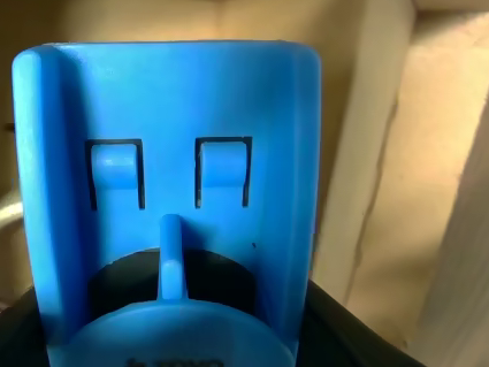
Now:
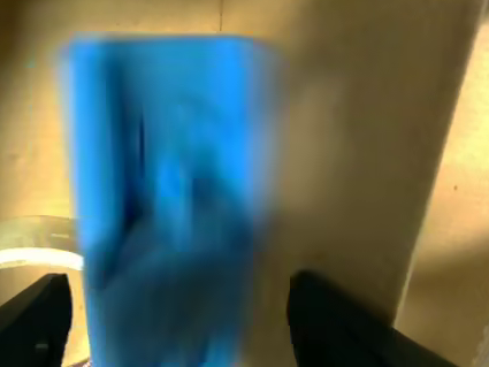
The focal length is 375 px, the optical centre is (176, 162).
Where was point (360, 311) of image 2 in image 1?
on the gripper
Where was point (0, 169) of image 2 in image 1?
hidden
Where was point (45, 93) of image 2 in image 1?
hidden
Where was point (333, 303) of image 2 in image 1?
on the gripper
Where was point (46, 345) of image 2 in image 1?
on the gripper
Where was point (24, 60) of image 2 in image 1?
hidden
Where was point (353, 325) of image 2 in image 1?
on the gripper
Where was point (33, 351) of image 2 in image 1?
on the gripper
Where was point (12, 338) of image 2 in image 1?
on the gripper
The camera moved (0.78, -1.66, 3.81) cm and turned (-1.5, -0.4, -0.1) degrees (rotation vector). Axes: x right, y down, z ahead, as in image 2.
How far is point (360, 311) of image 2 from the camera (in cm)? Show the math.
Match in image 1: it moves with the camera, so can't triangulate
Depth by eye ≈ 7.3 cm
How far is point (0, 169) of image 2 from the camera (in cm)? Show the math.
Match in image 1: hidden, so can't triangulate
Depth by eye ≈ 14.3 cm
